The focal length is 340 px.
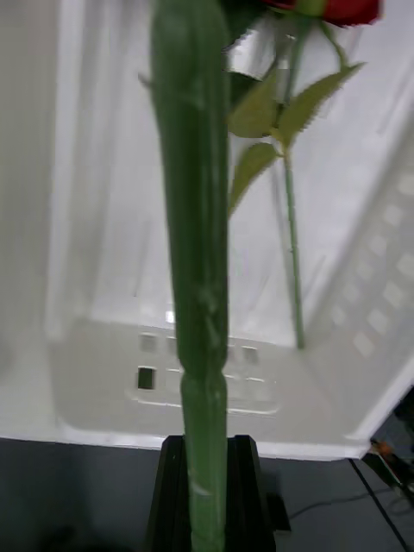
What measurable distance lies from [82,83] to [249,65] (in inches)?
4.38

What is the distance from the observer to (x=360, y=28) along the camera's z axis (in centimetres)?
22.5

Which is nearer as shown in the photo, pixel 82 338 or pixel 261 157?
pixel 261 157

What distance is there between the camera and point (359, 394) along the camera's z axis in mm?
270

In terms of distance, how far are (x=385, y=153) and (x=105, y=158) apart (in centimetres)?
21.8

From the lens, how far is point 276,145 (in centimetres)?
25.3

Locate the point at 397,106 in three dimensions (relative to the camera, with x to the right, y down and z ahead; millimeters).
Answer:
(147, -129, 253)

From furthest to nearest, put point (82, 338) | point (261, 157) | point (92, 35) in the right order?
point (82, 338)
point (261, 157)
point (92, 35)

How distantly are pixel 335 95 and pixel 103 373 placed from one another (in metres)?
0.279

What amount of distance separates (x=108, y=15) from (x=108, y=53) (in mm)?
20

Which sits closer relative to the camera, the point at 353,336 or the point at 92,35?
the point at 92,35

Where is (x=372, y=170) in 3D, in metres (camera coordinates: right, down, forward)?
(0.138, -0.087, 0.275)

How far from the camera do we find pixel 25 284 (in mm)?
300

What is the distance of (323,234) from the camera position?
0.974 ft

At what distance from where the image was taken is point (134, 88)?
22.6 centimetres

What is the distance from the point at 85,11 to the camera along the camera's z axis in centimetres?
18.8

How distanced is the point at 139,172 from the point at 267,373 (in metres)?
0.217

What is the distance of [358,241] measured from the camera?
0.286 meters

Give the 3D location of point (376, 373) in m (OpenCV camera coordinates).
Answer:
(0.133, 0.074, 0.257)

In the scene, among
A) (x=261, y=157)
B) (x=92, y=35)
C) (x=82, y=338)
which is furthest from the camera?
(x=82, y=338)

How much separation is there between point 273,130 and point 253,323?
0.588ft

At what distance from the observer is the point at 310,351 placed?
1.104 ft
